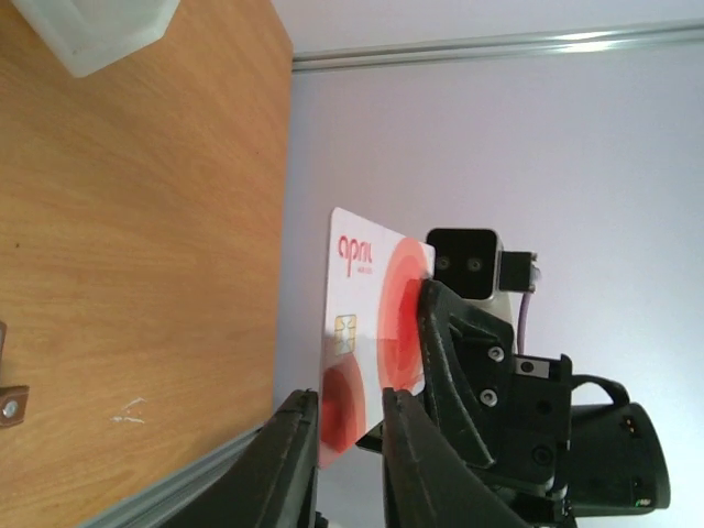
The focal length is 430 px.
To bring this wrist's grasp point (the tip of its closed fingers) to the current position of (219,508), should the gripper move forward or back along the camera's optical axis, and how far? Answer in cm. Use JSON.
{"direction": "back", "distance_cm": 4.2}

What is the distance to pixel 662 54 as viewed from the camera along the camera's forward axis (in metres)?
0.737

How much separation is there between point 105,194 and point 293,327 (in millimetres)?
475

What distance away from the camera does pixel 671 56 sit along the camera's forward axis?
28.87 inches

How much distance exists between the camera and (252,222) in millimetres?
660

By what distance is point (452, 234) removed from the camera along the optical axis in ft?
0.810

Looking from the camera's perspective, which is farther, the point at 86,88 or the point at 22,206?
the point at 86,88

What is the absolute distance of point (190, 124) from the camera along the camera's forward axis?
489mm

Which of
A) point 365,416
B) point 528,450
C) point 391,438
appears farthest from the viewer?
point 528,450

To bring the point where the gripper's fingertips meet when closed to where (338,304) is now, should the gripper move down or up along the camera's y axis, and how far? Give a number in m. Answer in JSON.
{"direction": "up", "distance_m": 0.025}

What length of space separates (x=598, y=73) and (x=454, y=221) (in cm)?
36.6

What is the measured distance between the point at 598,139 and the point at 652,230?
0.178 meters

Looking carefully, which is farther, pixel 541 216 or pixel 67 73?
pixel 541 216

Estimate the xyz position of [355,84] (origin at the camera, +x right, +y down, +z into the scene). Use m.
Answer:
(0.015, -0.350, 0.850)

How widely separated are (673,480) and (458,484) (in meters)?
0.804

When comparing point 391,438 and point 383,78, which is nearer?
point 391,438

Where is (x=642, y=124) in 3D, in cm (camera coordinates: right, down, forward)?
(50.2, -23.2, 72.6)

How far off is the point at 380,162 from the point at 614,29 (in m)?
0.464

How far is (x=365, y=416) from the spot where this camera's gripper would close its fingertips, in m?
0.012

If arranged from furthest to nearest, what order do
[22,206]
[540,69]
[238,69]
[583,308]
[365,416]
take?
[540,69], [583,308], [238,69], [22,206], [365,416]

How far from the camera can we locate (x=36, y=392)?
0.983 ft

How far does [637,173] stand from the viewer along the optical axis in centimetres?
71.6

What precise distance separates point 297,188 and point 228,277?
30.5 centimetres

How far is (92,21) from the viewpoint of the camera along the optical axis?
311mm

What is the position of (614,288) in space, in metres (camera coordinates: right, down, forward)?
(0.433, 0.046, 0.696)

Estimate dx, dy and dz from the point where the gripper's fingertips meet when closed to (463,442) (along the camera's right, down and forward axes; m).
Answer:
(0.044, 0.037, 0.072)

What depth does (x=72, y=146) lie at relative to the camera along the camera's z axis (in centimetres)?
32.7
